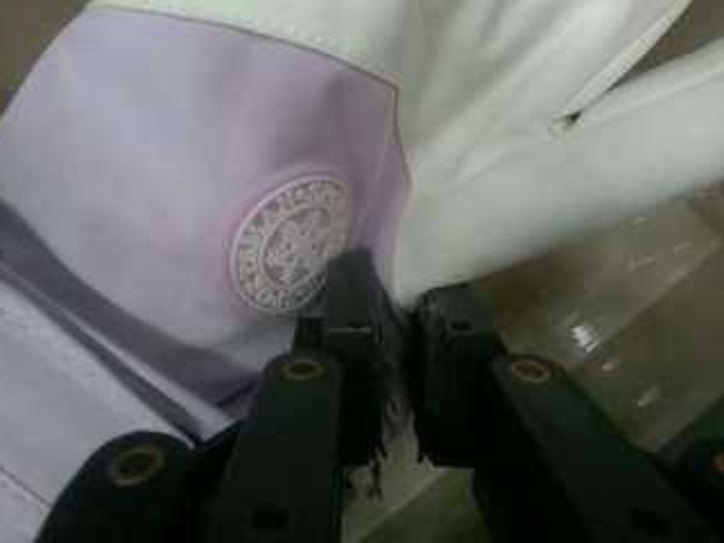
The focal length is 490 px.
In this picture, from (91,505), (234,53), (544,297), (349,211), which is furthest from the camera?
(544,297)

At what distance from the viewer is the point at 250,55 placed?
7.1 centimetres

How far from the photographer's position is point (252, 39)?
7.1 cm

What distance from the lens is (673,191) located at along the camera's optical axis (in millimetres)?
118

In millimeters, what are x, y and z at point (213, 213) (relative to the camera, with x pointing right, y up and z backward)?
(-25, 10, -80)

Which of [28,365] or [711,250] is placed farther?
[711,250]

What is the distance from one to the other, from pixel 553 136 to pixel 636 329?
0.10 m

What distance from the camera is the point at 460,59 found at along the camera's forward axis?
85 millimetres

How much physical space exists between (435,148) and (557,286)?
0.10 meters

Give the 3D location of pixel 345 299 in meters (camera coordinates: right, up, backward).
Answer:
(-0.003, -0.005, -0.085)

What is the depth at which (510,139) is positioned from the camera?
90 millimetres

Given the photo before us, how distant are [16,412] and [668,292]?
180 millimetres

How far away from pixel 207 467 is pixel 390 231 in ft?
0.17

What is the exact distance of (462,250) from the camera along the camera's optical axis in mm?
93

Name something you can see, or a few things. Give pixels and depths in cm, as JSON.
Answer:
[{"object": "glove", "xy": [143, 193], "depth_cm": 7.6}]

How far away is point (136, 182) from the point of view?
2.95 inches

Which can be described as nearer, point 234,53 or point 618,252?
point 234,53

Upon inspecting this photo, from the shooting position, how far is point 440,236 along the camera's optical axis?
0.302ft
